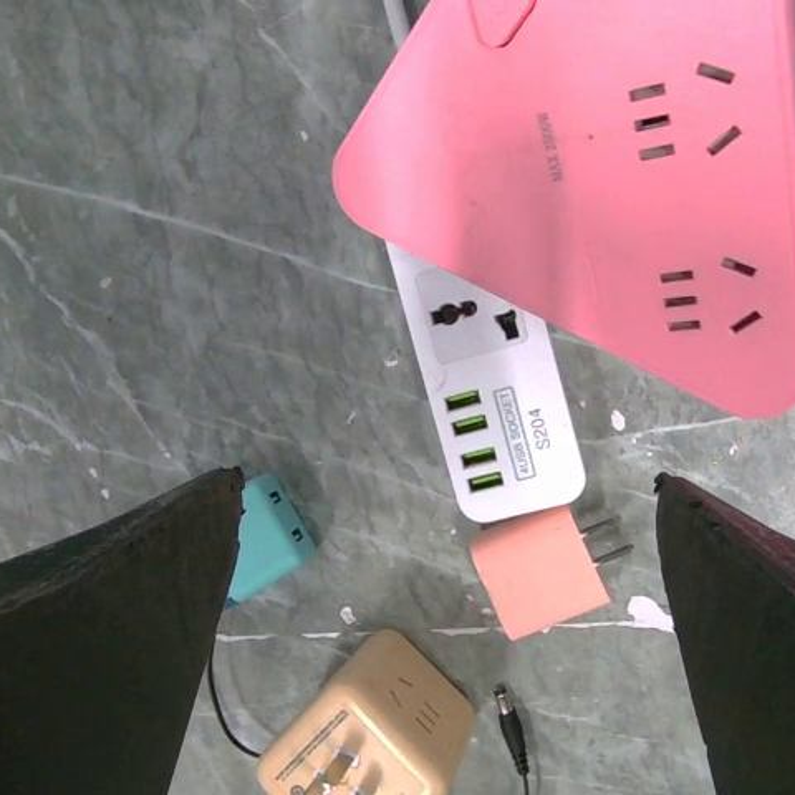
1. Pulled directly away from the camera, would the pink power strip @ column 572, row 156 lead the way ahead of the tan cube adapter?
no
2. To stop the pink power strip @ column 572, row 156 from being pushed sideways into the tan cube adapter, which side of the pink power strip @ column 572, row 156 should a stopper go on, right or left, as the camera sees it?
left
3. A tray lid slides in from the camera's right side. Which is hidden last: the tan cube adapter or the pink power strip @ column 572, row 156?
the tan cube adapter
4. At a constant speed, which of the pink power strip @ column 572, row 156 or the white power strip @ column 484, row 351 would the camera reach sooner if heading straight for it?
the pink power strip
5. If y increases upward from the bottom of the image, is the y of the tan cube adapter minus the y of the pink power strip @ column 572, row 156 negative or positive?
negative
